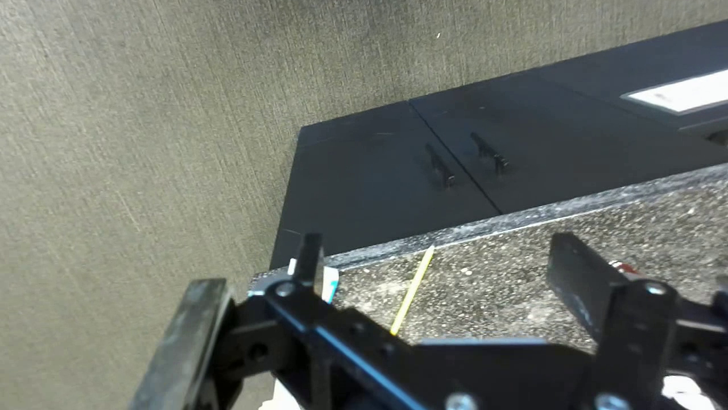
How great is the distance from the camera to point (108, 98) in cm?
117.8

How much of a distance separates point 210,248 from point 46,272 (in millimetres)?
552

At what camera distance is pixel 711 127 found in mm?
601

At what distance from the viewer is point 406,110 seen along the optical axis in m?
1.07

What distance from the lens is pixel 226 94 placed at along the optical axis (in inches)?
46.97

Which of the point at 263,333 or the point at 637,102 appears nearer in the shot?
the point at 263,333

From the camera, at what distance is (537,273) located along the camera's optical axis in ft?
1.64

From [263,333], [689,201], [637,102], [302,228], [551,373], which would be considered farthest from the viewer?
[637,102]

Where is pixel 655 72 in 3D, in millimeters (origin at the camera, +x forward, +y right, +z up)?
(875, 610, 281)

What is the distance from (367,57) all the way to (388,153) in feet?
1.55

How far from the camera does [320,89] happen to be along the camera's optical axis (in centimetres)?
120.1

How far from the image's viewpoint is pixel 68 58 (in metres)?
1.13

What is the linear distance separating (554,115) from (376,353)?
2.651 feet

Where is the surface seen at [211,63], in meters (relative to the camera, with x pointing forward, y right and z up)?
(1.156, -0.422, 0.395)

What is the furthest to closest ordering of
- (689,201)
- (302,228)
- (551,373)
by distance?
(302,228) → (689,201) → (551,373)

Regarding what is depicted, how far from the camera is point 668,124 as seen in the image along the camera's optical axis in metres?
0.63

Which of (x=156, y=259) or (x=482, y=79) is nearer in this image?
(x=482, y=79)

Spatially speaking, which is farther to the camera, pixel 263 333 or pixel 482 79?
pixel 482 79

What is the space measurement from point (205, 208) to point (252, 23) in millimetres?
582

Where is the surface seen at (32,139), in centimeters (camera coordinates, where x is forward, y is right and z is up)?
(121.1, -96.3, 19.3)

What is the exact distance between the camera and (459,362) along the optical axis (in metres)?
0.09

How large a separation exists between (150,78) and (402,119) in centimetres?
71.9

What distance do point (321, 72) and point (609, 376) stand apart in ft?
3.91
